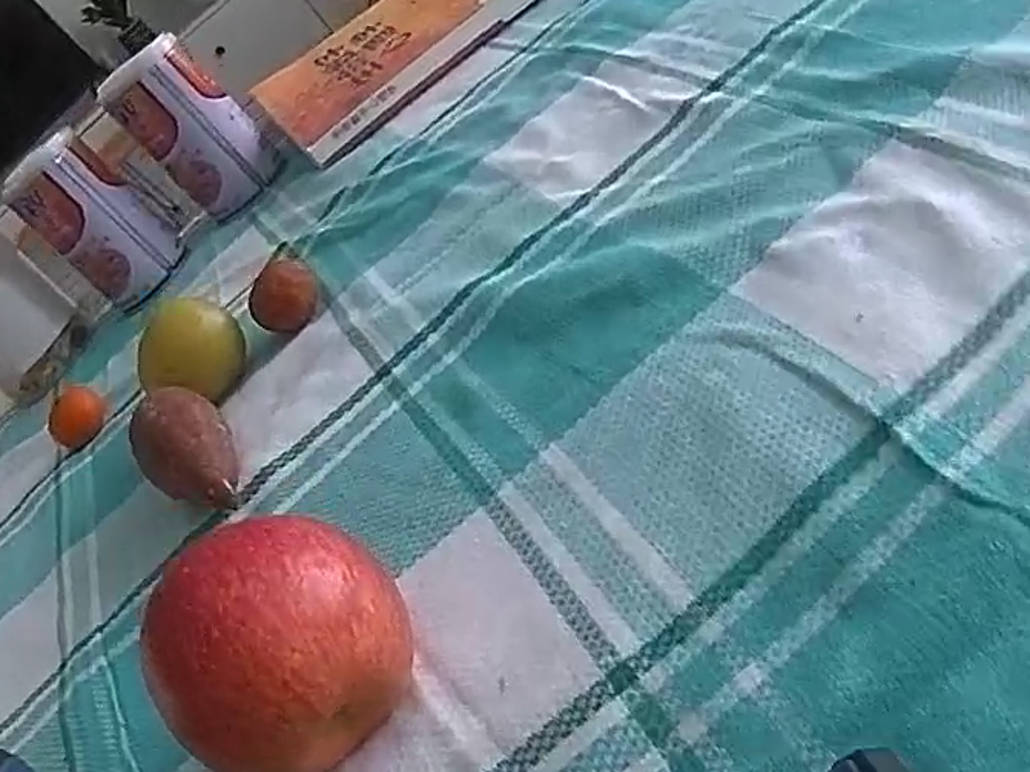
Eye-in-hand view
Question: Suppose the apple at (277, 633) and the reddish fruit at (286, 292) were shifted, keeping their distances from the camera, so it looked straight through both. Which would be in front, the reddish fruit at (286, 292) or the apple?
a. the apple
b. the reddish fruit
Answer: a

Question: Would panning the wrist camera slightly right bring the apple nearer the image centre?
a. yes
b. no
Answer: b

